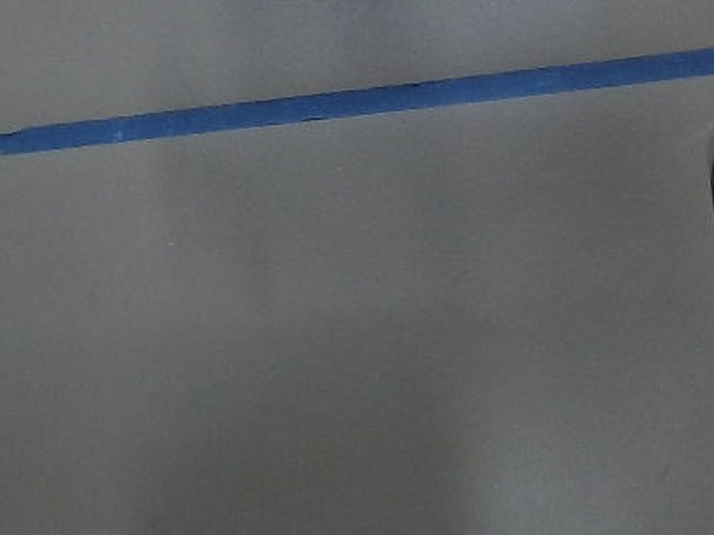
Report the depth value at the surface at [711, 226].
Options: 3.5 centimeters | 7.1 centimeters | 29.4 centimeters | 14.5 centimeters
29.4 centimeters
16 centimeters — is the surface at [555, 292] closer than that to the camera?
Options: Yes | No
No
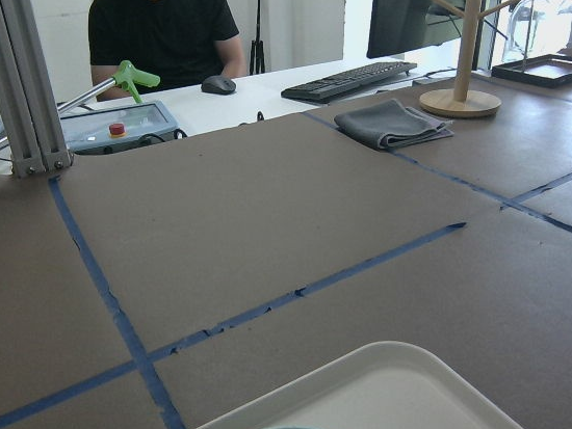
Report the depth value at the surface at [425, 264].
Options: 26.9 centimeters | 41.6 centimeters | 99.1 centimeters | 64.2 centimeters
41.6 centimeters
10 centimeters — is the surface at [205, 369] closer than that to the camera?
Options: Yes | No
No
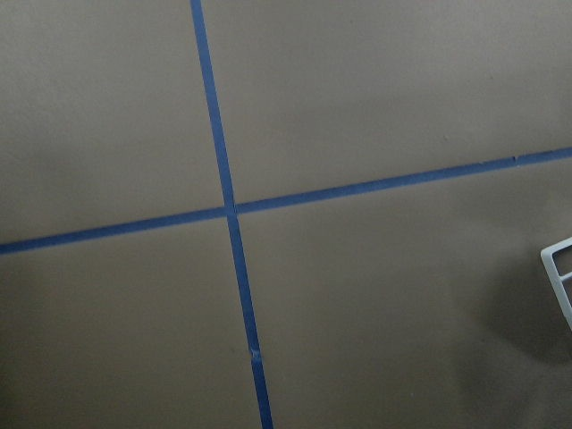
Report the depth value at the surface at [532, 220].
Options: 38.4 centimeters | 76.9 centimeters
38.4 centimeters
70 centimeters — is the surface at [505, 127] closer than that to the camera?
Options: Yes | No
Yes
